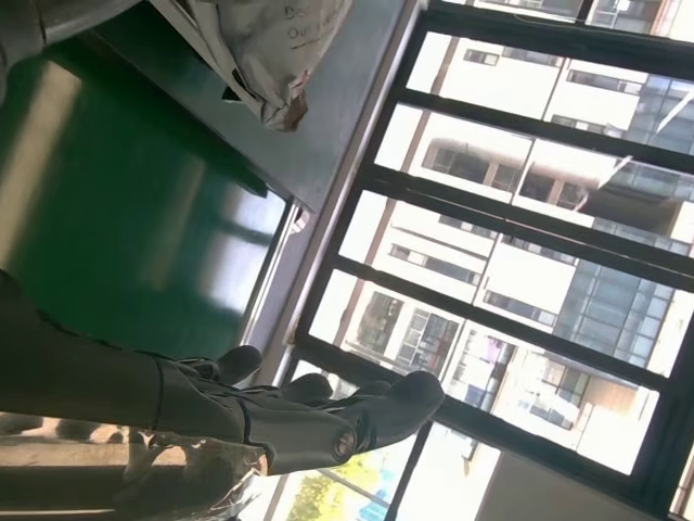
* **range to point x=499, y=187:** 3.19 m
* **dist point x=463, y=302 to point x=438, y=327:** 0.23 m
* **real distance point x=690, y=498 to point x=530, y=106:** 2.51 m
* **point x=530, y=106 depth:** 3.22 m
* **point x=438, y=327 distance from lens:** 3.10 m
